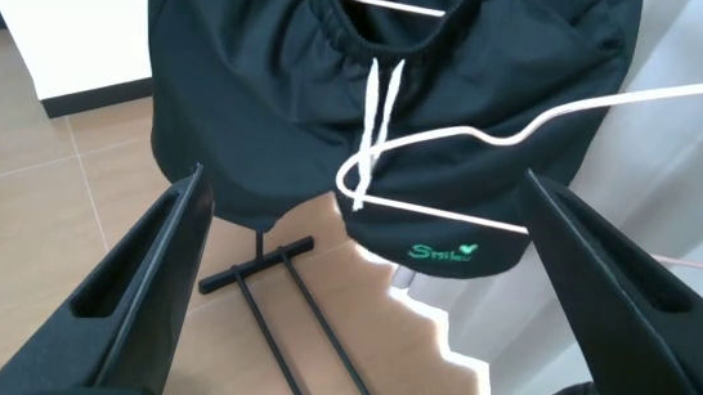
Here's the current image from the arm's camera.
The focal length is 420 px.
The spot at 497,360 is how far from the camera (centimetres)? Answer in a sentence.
Measured from the camera, the spot at 497,360 is 119.6 centimetres away.
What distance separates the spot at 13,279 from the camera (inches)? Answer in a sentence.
In this image, the depth of the spot at 13,279 is roughly 47.0 inches.
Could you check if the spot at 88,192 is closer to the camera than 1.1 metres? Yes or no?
no
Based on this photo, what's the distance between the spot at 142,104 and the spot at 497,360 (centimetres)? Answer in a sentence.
In the real scene, the spot at 142,104 and the spot at 497,360 are separated by 178.1 centimetres, point to point.
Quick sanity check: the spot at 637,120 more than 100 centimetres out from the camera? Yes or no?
no
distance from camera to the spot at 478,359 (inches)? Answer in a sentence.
From the viewpoint of this photo, the spot at 478,359 is 49.8 inches away.
